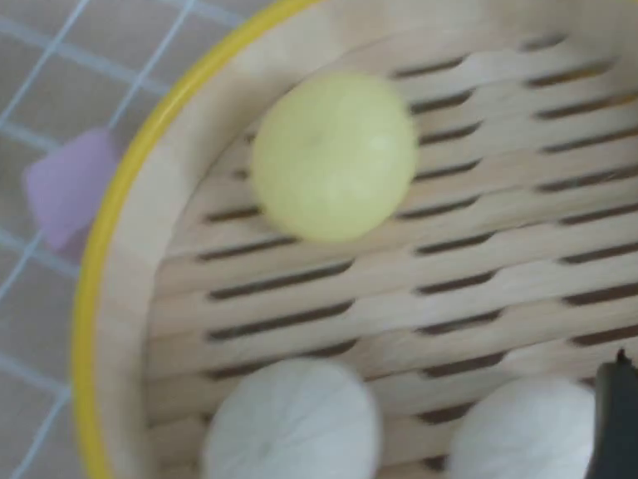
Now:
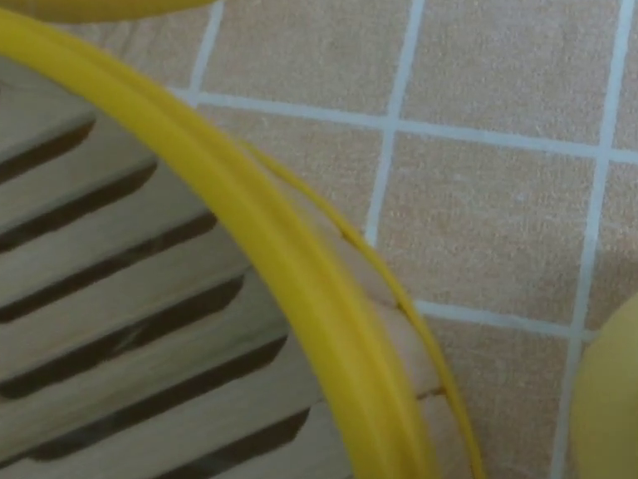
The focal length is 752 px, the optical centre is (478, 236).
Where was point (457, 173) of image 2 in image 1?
out of view
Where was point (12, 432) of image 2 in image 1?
[548, 206]
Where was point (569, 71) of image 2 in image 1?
out of view
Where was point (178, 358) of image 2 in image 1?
out of view
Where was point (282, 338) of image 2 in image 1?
out of view
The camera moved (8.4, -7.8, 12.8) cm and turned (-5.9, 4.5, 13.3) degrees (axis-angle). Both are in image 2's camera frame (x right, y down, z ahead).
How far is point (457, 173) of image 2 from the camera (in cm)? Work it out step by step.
In image 1: out of view, so can't triangulate
Depth by eye ≈ 17.3 cm
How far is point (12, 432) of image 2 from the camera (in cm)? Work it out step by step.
In image 1: (548, 206)
Lens distortion: small
Corrected for the turn = (548, 206) rotated by (5.9, -4.5, -13.3) degrees = (472, 120)
Disparity in x = 472 − 12 = 460 px
Pixels from centre = 472 − 478 = -6 px
Depth = (focal length × move right − pixels from centre × move ahead) ÷ disparity = (752 × 8.4 − (-6) × 12.8) ÷ 460 = (6316.8 − (-76.8)) ÷ 460 = 6393.6 ÷ 460 = 13.9 cm
